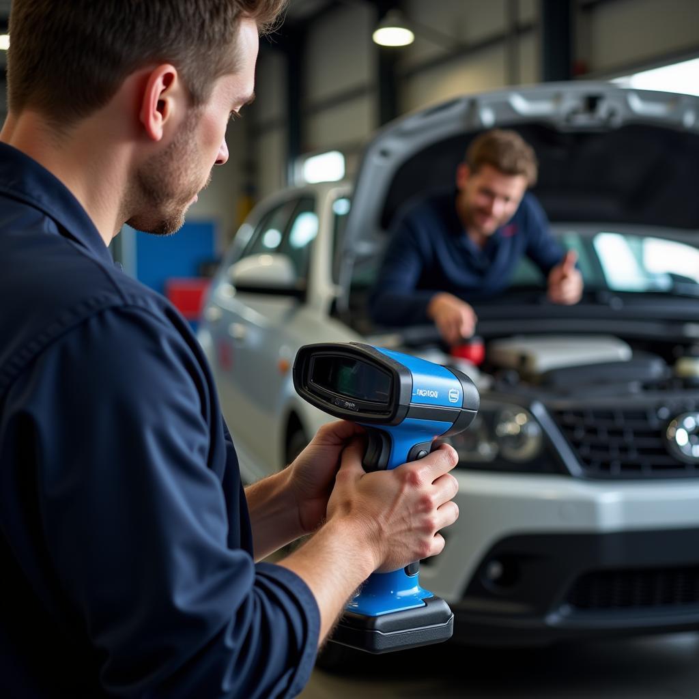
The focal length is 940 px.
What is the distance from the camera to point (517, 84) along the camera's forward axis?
995cm

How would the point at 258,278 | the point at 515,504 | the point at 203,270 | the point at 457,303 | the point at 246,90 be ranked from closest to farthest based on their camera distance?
the point at 246,90
the point at 515,504
the point at 457,303
the point at 258,278
the point at 203,270

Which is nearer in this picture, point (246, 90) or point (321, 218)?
point (246, 90)

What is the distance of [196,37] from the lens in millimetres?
869

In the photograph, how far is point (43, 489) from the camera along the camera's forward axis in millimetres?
716

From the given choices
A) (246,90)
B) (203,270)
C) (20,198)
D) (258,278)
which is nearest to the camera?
(20,198)

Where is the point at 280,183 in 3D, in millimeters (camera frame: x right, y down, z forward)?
(-1205, -2920, 16453)

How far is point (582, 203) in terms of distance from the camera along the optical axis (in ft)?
11.5

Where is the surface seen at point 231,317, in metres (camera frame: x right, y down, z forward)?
(-0.52, -0.14, 4.15)

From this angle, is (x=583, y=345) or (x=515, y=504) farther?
(x=583, y=345)

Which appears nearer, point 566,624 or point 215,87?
point 215,87

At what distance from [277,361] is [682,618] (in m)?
1.64

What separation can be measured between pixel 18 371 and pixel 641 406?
6.45ft

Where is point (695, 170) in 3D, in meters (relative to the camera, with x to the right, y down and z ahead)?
(1.24, -0.64, 3.35)

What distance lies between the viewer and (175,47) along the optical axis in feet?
2.81

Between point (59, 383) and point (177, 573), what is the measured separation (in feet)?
0.56

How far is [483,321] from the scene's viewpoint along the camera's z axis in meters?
2.97

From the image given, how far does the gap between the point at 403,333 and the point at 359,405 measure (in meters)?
1.80

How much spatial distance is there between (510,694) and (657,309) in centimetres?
138

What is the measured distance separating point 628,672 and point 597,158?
5.69 ft

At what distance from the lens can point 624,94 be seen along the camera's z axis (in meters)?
2.95

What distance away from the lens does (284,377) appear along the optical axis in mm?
3270

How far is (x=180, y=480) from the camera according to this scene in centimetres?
75
